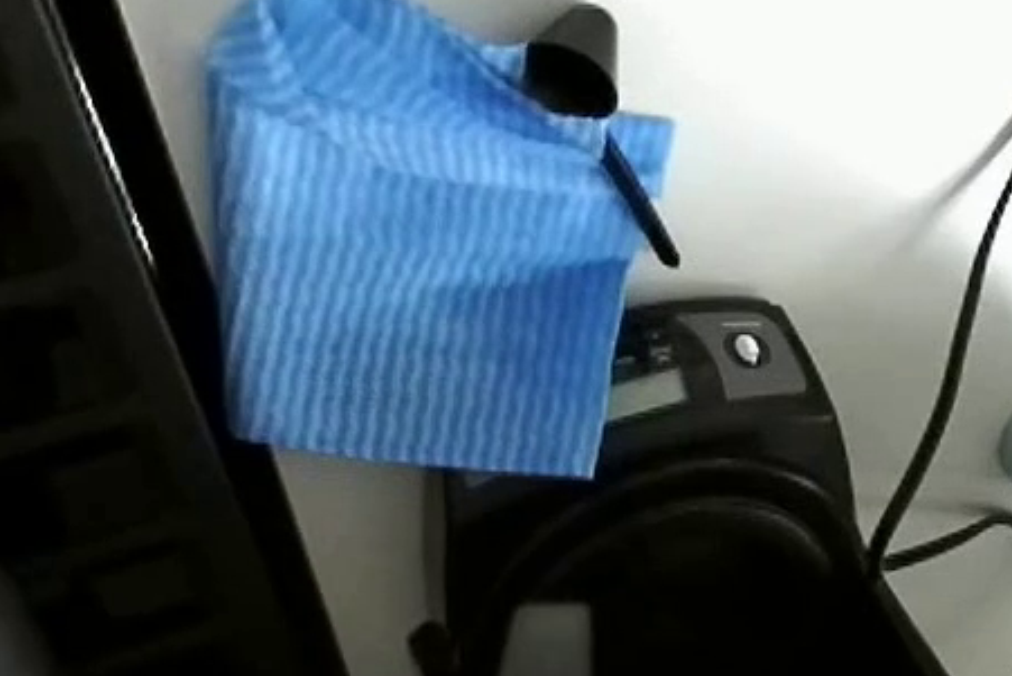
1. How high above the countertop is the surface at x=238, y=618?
2.8 cm
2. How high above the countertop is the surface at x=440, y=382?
2.5 cm
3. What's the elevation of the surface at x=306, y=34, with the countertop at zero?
1.5 cm
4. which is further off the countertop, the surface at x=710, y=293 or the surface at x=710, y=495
The surface at x=710, y=495
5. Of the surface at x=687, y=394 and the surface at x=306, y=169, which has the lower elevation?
The surface at x=306, y=169
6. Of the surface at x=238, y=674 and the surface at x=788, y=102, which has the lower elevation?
The surface at x=788, y=102
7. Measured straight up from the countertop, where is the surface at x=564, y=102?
2.3 cm
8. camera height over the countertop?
49.2 cm
